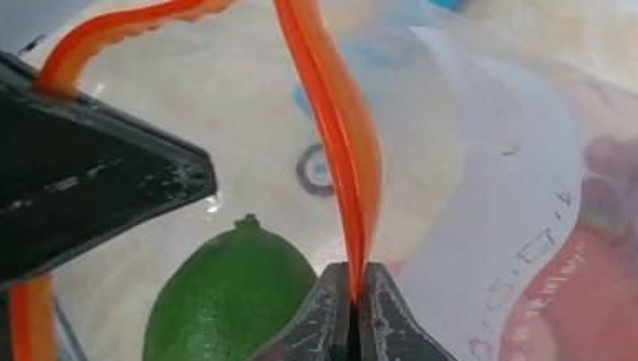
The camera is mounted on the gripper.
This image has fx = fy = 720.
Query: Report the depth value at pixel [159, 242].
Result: About 20 in
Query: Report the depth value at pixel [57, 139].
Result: About 9 in
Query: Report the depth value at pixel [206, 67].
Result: About 22 in
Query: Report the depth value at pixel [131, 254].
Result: About 20 in
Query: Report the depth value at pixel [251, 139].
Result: About 21 in
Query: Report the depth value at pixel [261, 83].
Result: About 21 in
